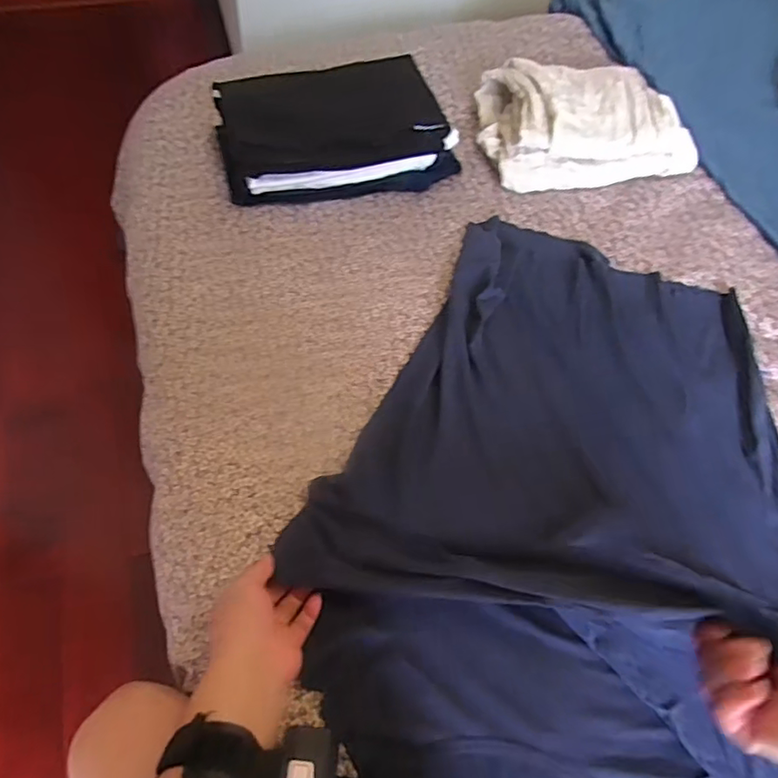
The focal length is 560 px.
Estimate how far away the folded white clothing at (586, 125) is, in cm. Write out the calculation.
Endpoints: (477, 142), (686, 127)
True size ≈ 30.2 cm
Apparent size = √((686 - 477)² + (142 - 127)²) = 210 px
Distance from the camera = focal length · true size / apparent size = 560 · 30.2 / 210 = 80.5 cm
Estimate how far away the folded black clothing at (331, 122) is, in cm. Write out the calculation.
Endpoints: (227, 140), (441, 109)
True size ≈ 28.3 cm
Apparent size = √((441 - 227)² + (140 - 109)²) = 216 px
Distance from the camera = focal length · true size / apparent size = 560 · 28.3 / 216 = 73.4 cm
